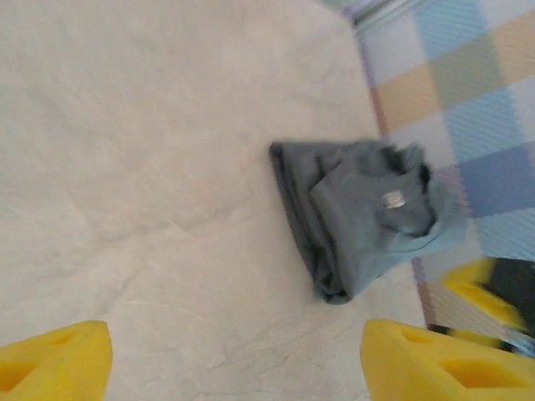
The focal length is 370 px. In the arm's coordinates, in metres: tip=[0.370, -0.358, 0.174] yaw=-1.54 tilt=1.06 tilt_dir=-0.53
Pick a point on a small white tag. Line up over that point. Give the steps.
Small white tag: at (395, 199)
Where the gripper would land: (41, 344)
Error right in the picture ≈ 0.321 m
Error up in the picture ≈ 0.149 m
Picture right, in the arm's axes = (cos(yaw), sin(yaw)) = (cos(-1.54), sin(-1.54)) = (0.031, -1.000)
Picture up, in the arm's axes = (-sin(yaw), cos(yaw)) = (1.000, 0.031)
Move = error right × picture right + error up × picture up = 0.321 × (0.031, -1.000) + 0.149 × (1.000, 0.031) = (0.159, -0.316) m
New position = tip + move = (0.370, -0.358) + (0.159, -0.316) = (0.529, -0.674) m
Distance to move = √(0.159² + (-0.316)²) = 0.354 m
Already lined up (within 0.02 m)? 0.354 ≥ 0.02, so no
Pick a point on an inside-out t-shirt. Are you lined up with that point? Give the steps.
Inside-out t-shirt: at (354, 224)
Where the gripper would land: (41, 344)
Error right in the picture ≈ 0.237 m
Error up in the picture ≈ 0.104 m
Picture right, in the arm's axes = (cos(yaw), sin(yaw)) = (cos(-1.54), sin(-1.54)) = (0.031, -1.000)
Picture up, in the arm's axes = (-sin(yaw), cos(yaw)) = (1.000, 0.031)
Move = error right × picture right + error up × picture up = 0.237 × (0.031, -1.000) + 0.104 × (1.000, 0.031) = (0.111, -0.234) m
New position = tip + move = (0.370, -0.358) + (0.111, -0.234) = (0.481, -0.592) m
Distance to move = √(0.111² + (-0.234)²) = 0.259 m
Lined up (within 0.02 m)? 0.259 ≥ 0.02, so no
